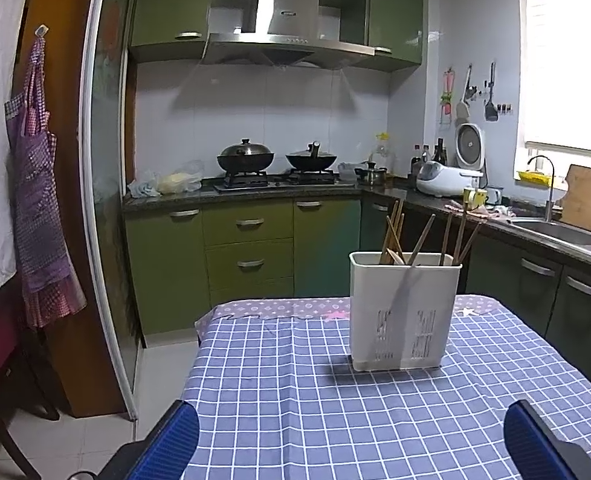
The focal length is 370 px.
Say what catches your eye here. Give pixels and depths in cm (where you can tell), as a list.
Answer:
- white plastic utensil holder (403, 310): 46.3 cm
- blue checked cloth (354, 462): 32.6 cm
- sliding glass door (109, 208)
- hanging apron (40, 196): 101.8 cm

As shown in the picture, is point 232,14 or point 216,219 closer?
point 216,219

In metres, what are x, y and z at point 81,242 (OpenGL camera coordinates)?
(-0.769, 0.022, -1.177)

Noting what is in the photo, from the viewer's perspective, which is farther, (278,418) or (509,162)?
(509,162)

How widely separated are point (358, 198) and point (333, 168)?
1.875 feet

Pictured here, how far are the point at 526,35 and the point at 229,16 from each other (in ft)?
5.774

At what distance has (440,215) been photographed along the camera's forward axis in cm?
139.6

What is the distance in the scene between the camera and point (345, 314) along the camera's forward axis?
26.64 inches

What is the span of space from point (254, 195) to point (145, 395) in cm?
110.4

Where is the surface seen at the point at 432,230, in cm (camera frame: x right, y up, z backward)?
(56.1, 4.8, -146.9)

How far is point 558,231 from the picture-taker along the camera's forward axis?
1164mm

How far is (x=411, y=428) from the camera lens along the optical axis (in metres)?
0.371

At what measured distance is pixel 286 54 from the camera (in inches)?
80.07

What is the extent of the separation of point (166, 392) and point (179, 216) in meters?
0.845

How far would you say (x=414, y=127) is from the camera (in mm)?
2291

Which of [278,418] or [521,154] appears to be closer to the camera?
[278,418]

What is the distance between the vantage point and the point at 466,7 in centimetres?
179.8

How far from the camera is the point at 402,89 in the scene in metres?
2.385
